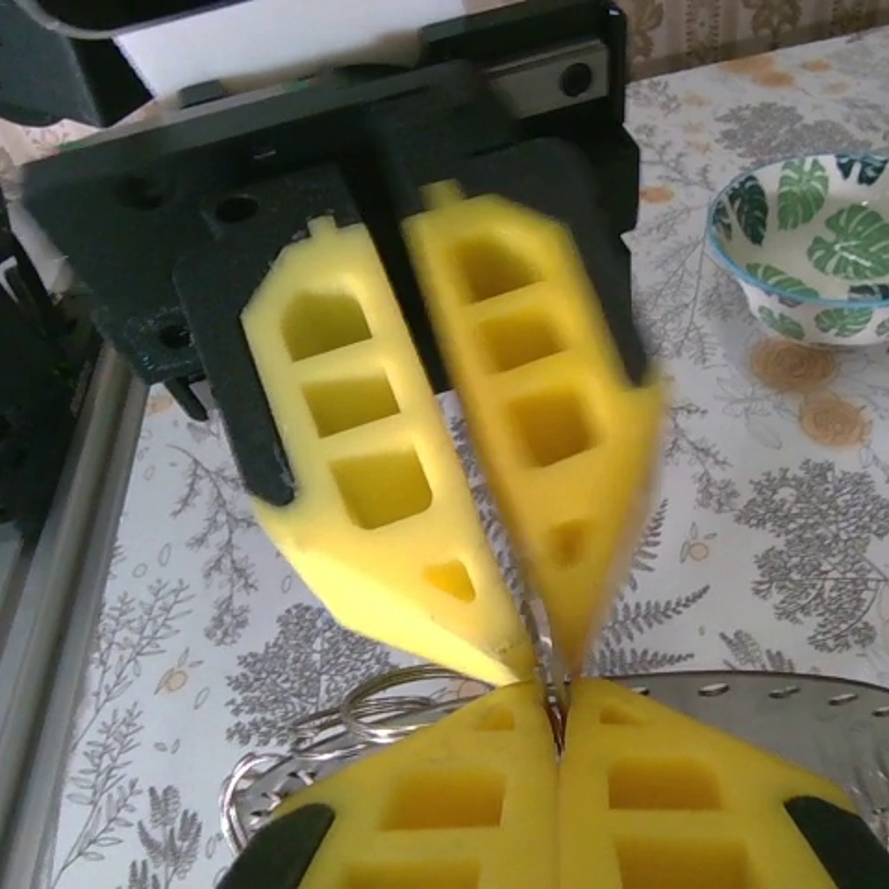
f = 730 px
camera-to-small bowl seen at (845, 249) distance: 37 centimeters
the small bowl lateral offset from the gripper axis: right: 15 centimeters
